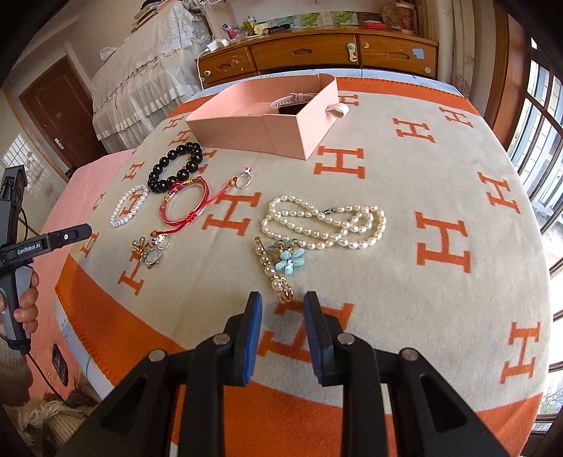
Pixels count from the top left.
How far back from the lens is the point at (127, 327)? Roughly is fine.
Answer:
149 mm.
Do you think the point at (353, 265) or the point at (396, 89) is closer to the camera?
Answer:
The point at (353, 265).
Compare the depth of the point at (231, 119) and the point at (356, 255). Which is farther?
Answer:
The point at (231, 119).
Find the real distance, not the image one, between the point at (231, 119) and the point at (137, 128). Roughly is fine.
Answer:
1632 mm.
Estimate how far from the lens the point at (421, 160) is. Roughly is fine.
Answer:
166 mm.
